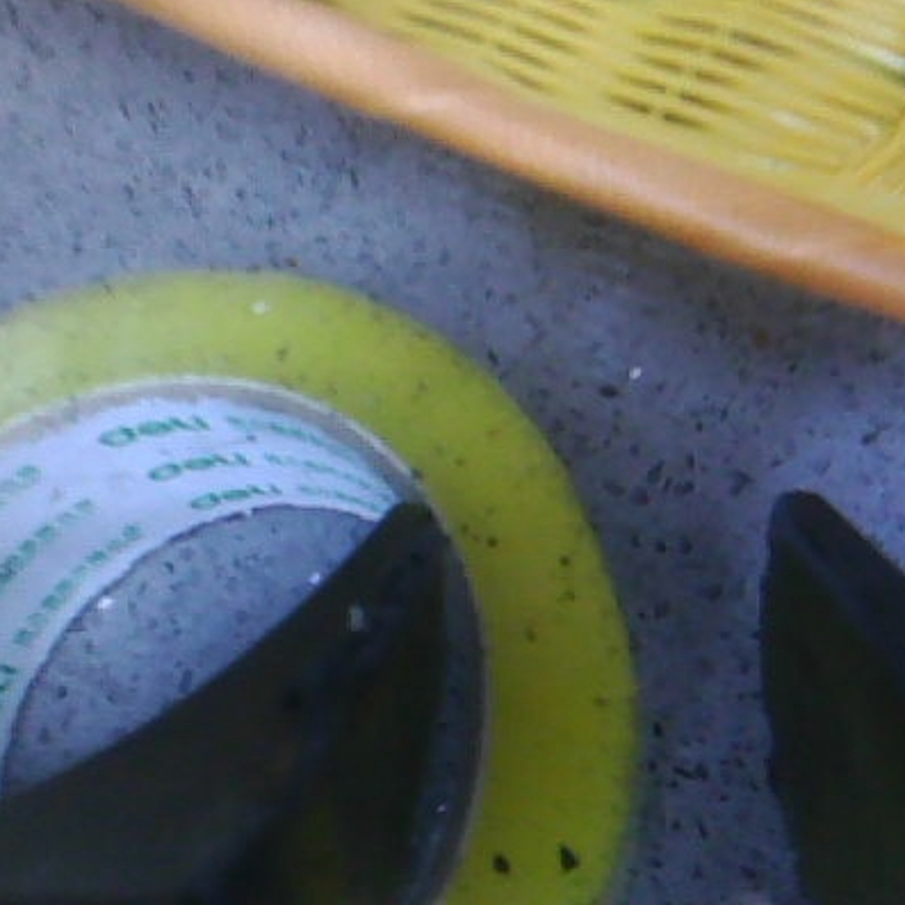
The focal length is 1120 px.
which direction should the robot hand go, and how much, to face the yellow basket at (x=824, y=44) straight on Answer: Right by 44 mm, up by 45 mm
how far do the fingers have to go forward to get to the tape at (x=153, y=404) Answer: Roughly 32 mm
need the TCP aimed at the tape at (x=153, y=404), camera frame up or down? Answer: Up
